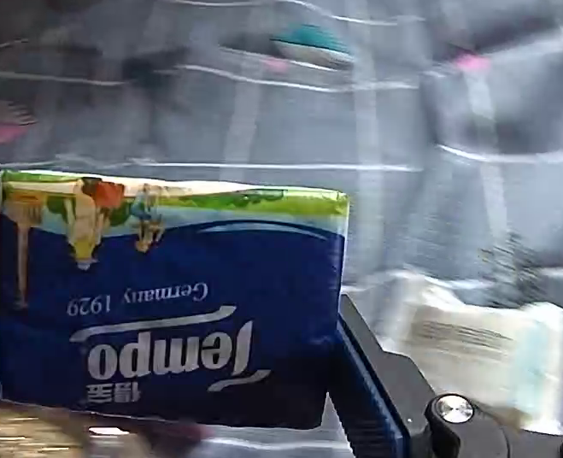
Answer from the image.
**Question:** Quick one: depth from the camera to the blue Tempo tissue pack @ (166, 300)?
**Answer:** 9.5 cm.

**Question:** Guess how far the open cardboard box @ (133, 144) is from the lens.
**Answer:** Open cardboard box not visible.

